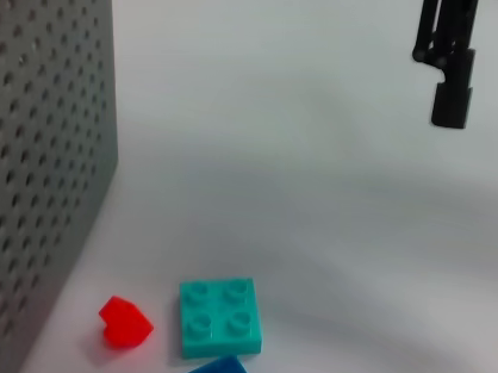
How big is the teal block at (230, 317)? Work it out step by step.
True span ≈ 3.1 cm
Opposite edges: (181, 320), (258, 316)
Apparent span = √((258 − 181)² + (320 − 316)²) = 77 px
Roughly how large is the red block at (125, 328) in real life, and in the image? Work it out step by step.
True span ≈ 2.0 cm
Opposite edges: (104, 307), (140, 343)
Apparent span = √((140 − 104)² + (343 − 307)²) = 51 px
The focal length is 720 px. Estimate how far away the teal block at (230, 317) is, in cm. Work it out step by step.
Depth = focal length × true span ÷ apparent span = 720 × 3.1 ÷ 77 = 29.0 cm
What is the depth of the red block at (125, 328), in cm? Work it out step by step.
Depth = focal length × true span ÷ apparent span = 720 × 2.0 ÷ 51 = 28.2 cm
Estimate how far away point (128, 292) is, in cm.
31.0
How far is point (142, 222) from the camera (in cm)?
34.2
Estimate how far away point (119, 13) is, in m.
0.494
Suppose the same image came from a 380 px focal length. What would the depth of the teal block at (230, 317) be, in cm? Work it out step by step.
Depth = focal length × true span ÷ apparent span = 380 × 3.1 ÷ 77 = 15.3 cm
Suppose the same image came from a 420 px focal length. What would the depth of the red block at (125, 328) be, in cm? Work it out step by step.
Depth = focal length × true span ÷ apparent span = 420 × 2.0 ÷ 51 = 16.5 cm
